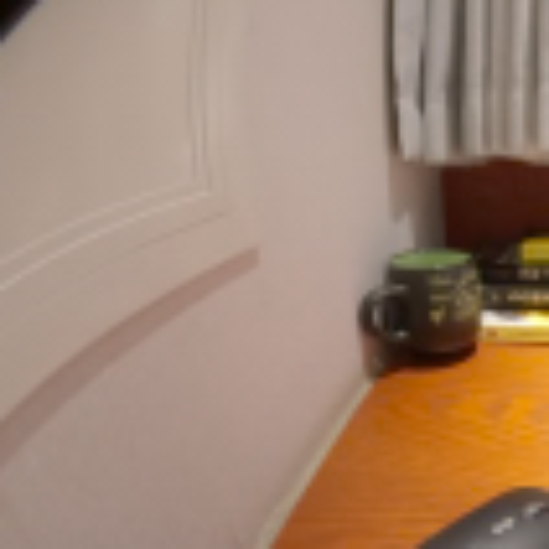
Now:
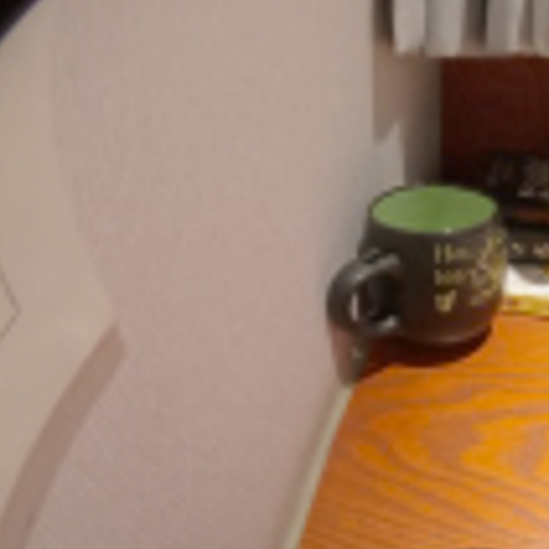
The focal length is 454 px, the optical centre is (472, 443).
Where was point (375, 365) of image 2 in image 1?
[390, 369]
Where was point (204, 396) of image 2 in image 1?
[286, 316]
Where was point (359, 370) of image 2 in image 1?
[379, 371]
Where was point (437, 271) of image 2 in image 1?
[431, 294]
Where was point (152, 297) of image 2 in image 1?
[272, 248]
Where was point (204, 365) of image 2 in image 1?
[289, 299]
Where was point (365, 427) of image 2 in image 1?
[381, 401]
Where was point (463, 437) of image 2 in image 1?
[450, 403]
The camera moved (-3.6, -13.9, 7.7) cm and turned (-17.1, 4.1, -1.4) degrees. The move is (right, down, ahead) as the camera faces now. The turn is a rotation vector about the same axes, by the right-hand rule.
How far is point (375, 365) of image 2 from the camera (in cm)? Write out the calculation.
In image 1: (390, 369)
Lens distortion: small
Without the rotation = (390, 369) rotated by (17.1, -4.1, 1.4) degrees = (349, 213)
Shift in y = 213 - 365 = -152 px
Pixels from centre = 213 - 443 = -230 px
Depth = (focal length × move down - pixels from centre × move ahead) / shift = (454 × (-13.9) - (-230) × 7.7) / (-152) = (-6310.6 - (-1771)) / (-152) = -4539.6 / (-152) = 29.9 cm
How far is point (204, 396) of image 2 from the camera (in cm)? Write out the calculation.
In image 1: (286, 316)
Lens distortion: too large to triangulate
Depth ≈ 14.1 cm
